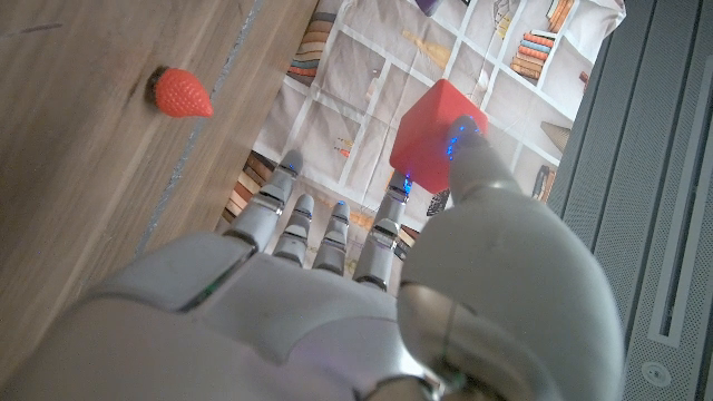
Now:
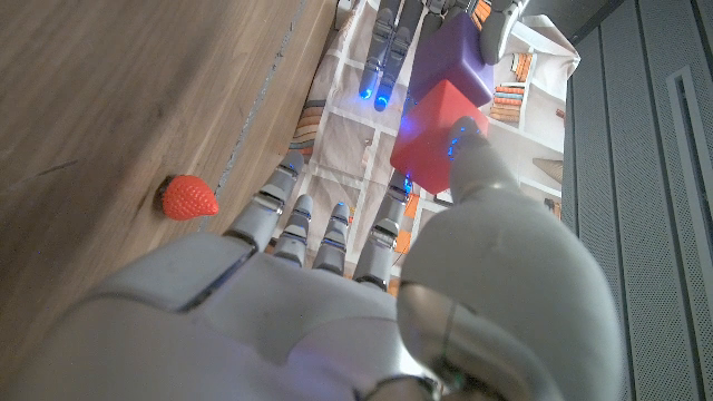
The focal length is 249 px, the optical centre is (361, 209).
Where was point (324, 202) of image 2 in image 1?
[322, 131]
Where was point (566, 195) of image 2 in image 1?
[565, 167]
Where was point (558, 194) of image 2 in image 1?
[556, 163]
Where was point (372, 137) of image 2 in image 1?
[381, 68]
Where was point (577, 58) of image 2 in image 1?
[622, 14]
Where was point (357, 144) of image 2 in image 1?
[364, 72]
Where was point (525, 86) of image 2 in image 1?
[556, 38]
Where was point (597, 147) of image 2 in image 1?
[611, 123]
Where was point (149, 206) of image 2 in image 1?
[141, 96]
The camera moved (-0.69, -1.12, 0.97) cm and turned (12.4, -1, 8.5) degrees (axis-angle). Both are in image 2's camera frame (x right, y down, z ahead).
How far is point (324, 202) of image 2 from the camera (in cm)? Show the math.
In image 1: (322, 131)
Lens distortion: small
Without the rotation = (322, 131) rotated by (-12.4, 1, -8.5) degrees = (321, 193)
Parallax in y = 193 - 202 = -9 px, too small to triangulate
Depth: about 63.8 cm
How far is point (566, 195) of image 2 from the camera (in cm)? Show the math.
In image 1: (565, 167)
Lens distortion: small
Without the rotation = (565, 167) rotated by (-12.4, 1, -8.5) degrees = (563, 191)
Parallax in y = 191 - 195 = -4 px, too small to triangulate
Depth: about 153.1 cm
